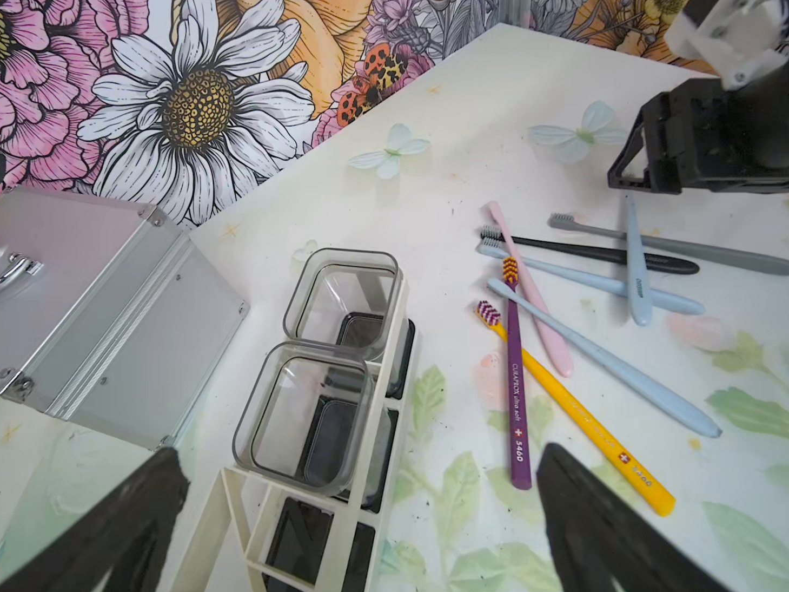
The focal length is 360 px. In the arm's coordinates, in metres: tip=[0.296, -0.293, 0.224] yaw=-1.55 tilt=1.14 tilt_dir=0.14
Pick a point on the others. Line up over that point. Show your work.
Others: at (636, 263)
Going straight down, the gripper lands at: (441, 529)
Gap right in the picture ≈ 0.200 m
Gap up in the picture ≈ 0.180 m
Picture right, in the arm's axes = (cos(yaw), sin(yaw)) = (cos(-1.55), sin(-1.55)) = (0.021, -1.000)
Picture up, in the arm's axes = (-sin(yaw), cos(yaw)) = (1.000, 0.021)
Move = gap right × picture right + gap up × picture up = 0.200 × (0.021, -1.000) + 0.180 × (1.000, 0.021) = (0.184, -0.196) m
Target = tip + move = (0.296, -0.293) + (0.184, -0.196) = (0.480, -0.489) m
Length of the move = √(0.184² + (-0.196)²) = 0.269 m
Already lined up (within 0.02 m)? 0.269 ≥ 0.02, so no
